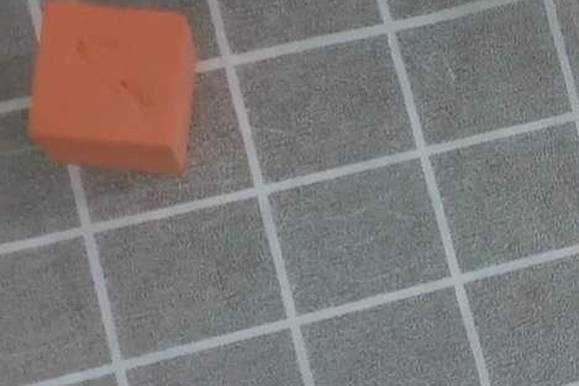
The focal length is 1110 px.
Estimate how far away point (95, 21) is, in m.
0.282
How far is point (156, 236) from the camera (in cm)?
30.9
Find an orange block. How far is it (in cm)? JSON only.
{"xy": [114, 69], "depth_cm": 28.1}
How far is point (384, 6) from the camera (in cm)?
33.1
